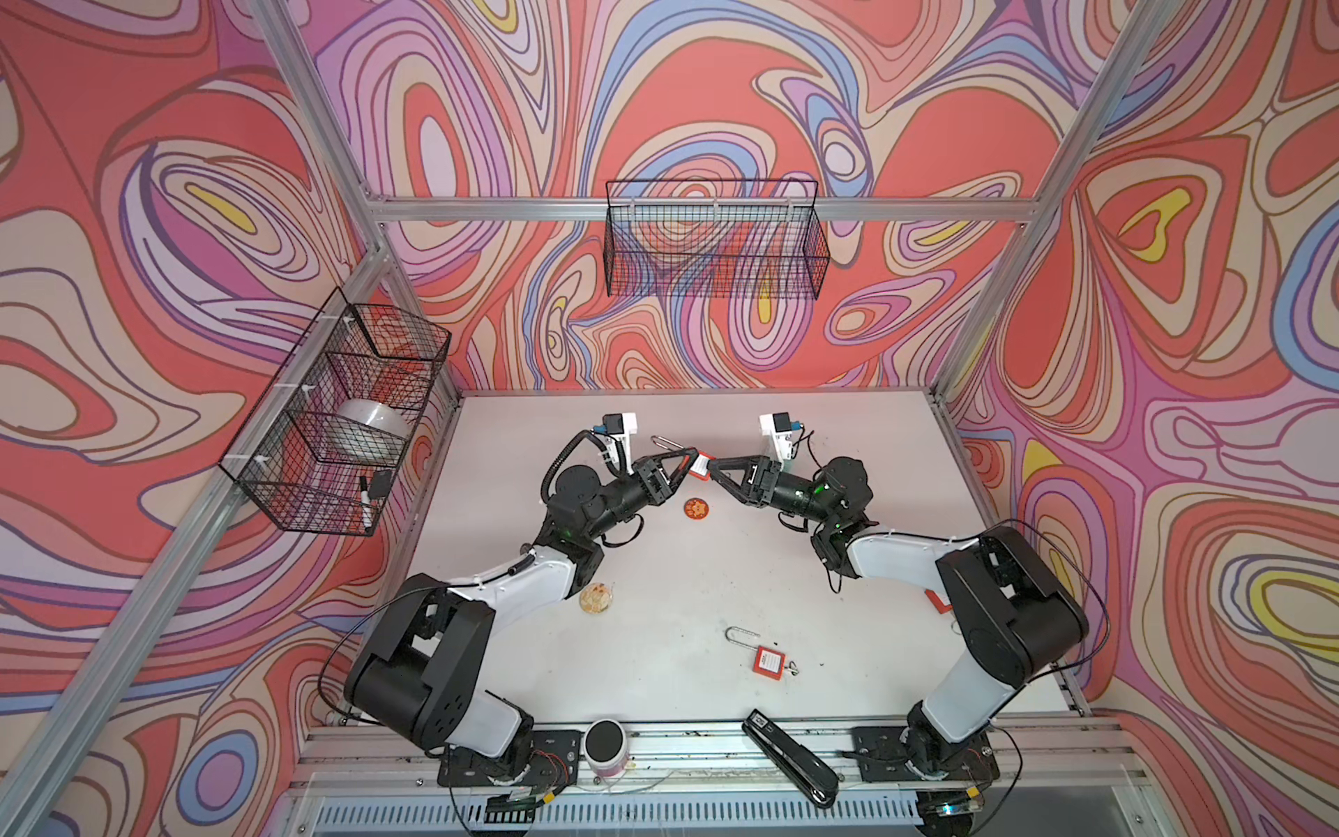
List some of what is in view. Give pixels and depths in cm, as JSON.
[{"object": "black stapler tool", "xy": [816, 781], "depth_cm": 67.6}, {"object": "red star badge", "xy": [697, 508], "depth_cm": 102.3}, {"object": "back black wire basket", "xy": [746, 238], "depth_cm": 100.4}, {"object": "side black wire basket", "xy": [316, 453], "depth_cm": 75.0}, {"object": "round black white speaker", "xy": [604, 740], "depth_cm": 71.4}]
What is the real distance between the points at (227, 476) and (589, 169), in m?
0.709
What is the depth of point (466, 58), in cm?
77.4
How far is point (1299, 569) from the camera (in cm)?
54.8
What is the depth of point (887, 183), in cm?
92.7
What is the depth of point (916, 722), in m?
0.682
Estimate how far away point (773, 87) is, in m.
0.818
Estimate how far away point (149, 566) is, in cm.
53.8
